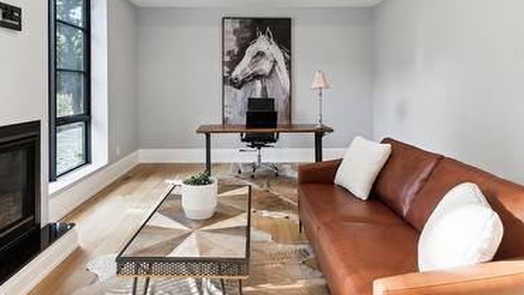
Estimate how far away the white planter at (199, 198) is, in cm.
195.6
